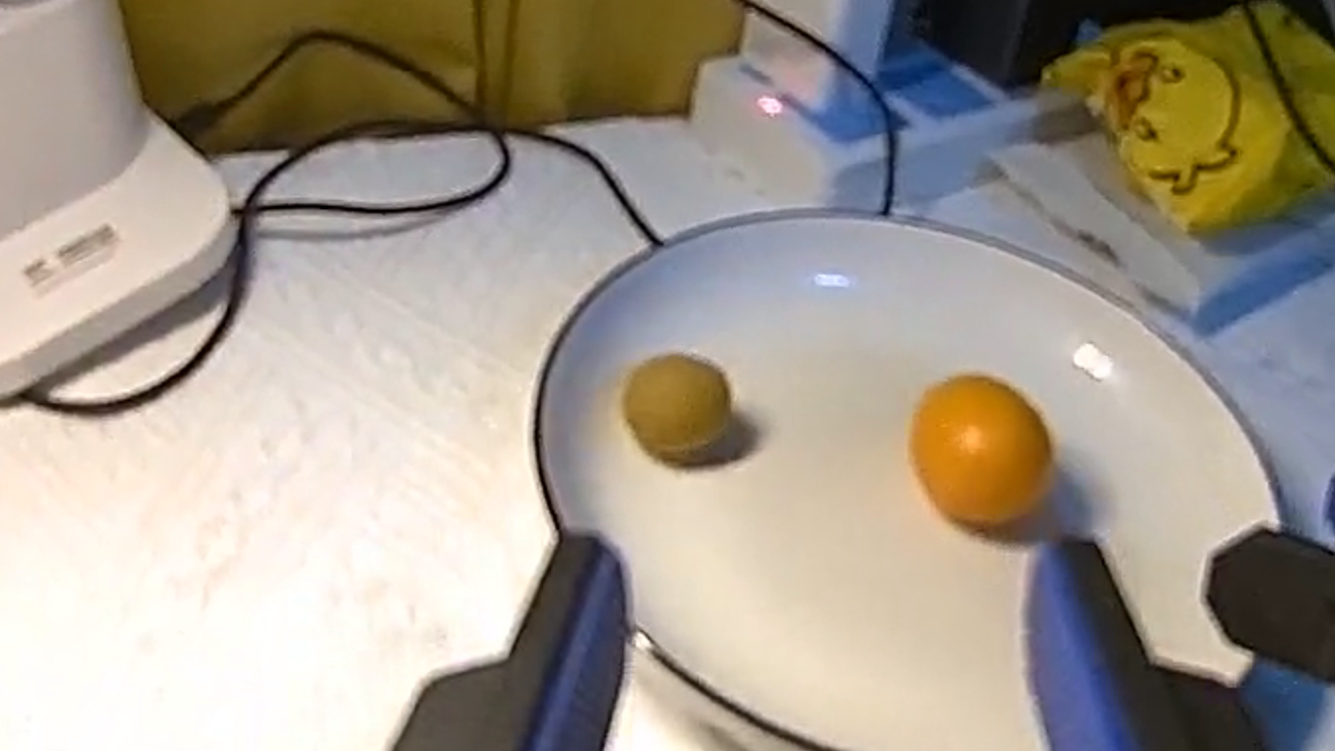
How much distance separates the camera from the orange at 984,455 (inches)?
approx. 11 inches
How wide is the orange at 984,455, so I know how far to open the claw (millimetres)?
approx. 32 millimetres
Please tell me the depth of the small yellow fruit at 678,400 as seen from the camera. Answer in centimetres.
approx. 28 centimetres
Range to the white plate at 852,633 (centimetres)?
approx. 25 centimetres
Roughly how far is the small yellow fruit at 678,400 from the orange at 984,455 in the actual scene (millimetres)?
approx. 71 millimetres
